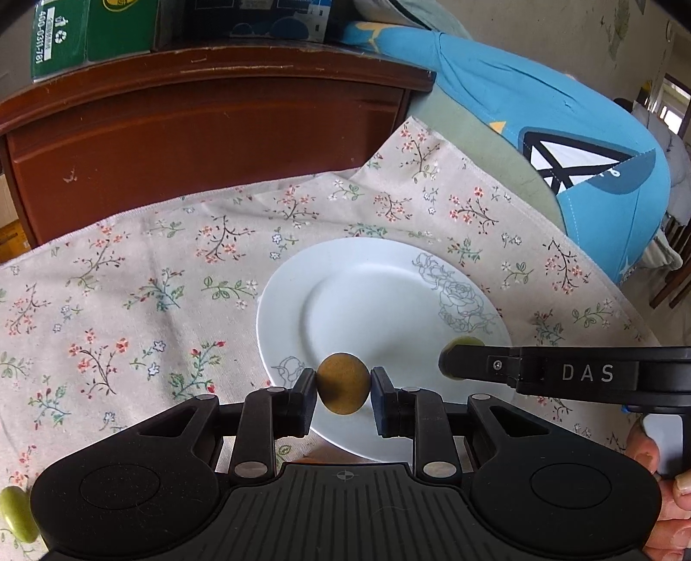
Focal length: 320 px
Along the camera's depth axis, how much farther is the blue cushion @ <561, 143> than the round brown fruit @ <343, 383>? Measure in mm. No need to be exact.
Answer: That's about 86 mm.
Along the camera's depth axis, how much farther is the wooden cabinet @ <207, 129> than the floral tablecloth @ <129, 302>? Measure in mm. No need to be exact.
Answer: That's about 42 mm.
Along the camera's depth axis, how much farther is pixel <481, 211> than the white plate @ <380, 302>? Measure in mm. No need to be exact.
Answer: That's about 50 mm.
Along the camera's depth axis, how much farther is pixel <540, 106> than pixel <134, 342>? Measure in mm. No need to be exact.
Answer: That's about 35 mm.
